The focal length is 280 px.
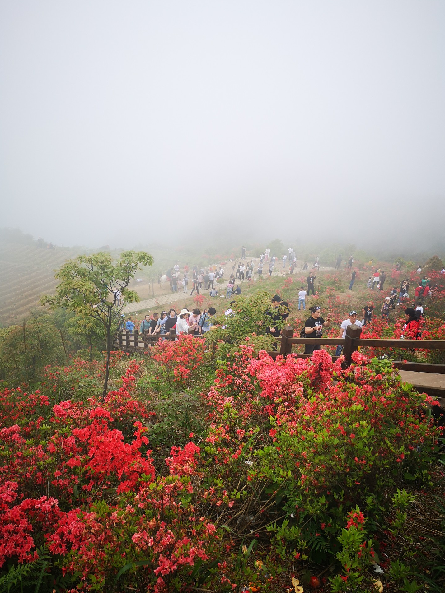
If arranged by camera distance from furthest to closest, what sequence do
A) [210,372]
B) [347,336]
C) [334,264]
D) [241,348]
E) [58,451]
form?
[334,264]
[210,372]
[241,348]
[347,336]
[58,451]

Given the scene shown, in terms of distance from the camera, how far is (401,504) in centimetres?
184

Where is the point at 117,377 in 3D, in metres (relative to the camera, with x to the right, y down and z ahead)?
(-2.87, 2.20, 7.72)

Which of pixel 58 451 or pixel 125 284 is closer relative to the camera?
pixel 58 451

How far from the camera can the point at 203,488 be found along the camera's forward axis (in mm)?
2624

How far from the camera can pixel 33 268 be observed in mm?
54691

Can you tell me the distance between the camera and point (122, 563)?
1.77 metres

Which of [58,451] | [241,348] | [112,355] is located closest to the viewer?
[58,451]

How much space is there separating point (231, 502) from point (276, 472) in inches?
17.8

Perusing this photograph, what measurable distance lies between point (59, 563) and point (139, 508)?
1.96 ft

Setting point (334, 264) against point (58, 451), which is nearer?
point (58, 451)

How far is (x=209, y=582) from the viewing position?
5.54 ft

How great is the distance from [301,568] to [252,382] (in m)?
2.02

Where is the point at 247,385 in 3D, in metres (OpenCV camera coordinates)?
(0.35, 1.25, 3.97)

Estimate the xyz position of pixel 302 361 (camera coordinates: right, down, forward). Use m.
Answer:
(1.04, 0.84, 3.65)

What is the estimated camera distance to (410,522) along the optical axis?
86.7 inches

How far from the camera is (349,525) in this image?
1.76 metres

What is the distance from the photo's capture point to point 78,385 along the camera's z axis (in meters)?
5.82

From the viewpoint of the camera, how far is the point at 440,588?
165 centimetres

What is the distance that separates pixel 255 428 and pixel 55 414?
99.5 inches

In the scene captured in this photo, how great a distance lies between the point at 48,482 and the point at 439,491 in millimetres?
3505

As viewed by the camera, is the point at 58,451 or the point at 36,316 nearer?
the point at 58,451

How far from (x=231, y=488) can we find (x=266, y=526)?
18.8 inches
